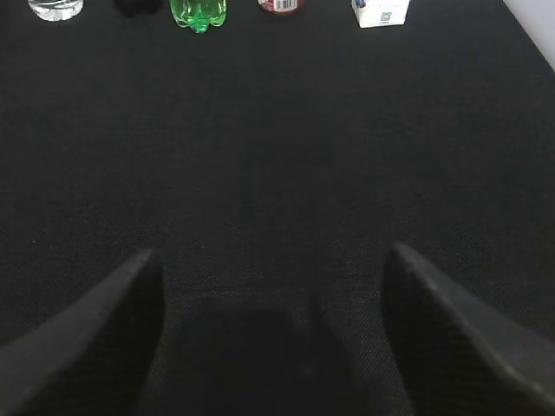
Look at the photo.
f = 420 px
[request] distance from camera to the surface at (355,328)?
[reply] Maybe 26.1 cm.
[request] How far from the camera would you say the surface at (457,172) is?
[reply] It's roughly 33.3 cm from the lens.
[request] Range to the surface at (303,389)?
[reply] About 24.1 cm.
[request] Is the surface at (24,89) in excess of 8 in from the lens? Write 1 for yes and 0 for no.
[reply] 1
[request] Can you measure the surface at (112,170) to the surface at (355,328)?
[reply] Best guess: 22.1 cm.
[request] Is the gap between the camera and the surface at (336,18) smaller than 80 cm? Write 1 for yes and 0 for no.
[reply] 1
